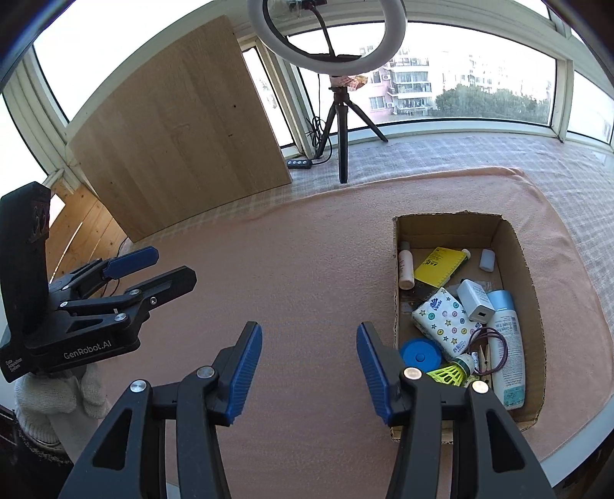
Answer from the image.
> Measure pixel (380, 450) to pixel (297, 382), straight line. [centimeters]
About 13.2 cm, straight-line.
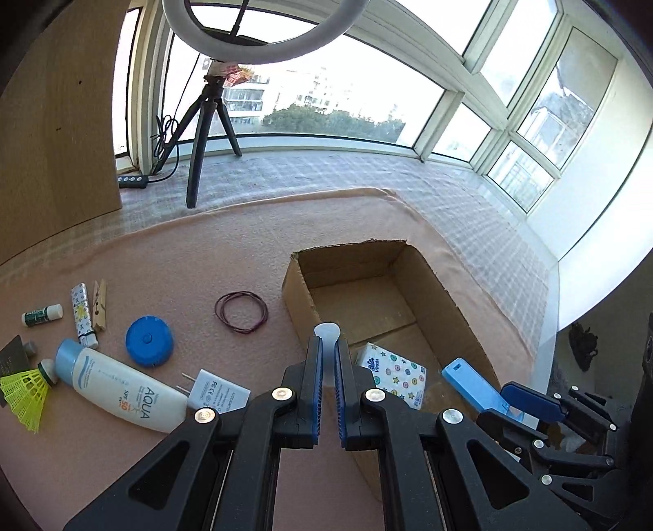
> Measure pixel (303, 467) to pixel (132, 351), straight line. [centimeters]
About 18.4 cm, straight-line.
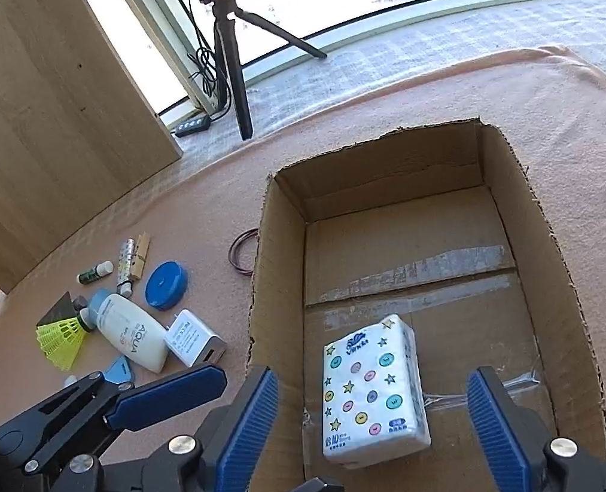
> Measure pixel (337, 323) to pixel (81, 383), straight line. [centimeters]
About 17.0 cm, straight-line.
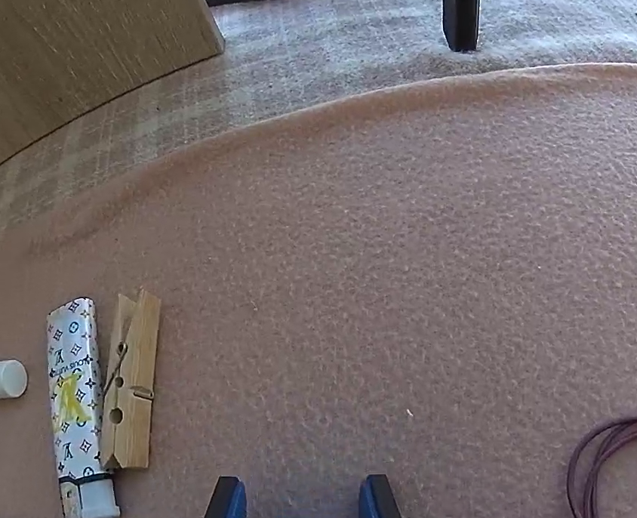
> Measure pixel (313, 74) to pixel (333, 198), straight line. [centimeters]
About 7.5 cm, straight-line.
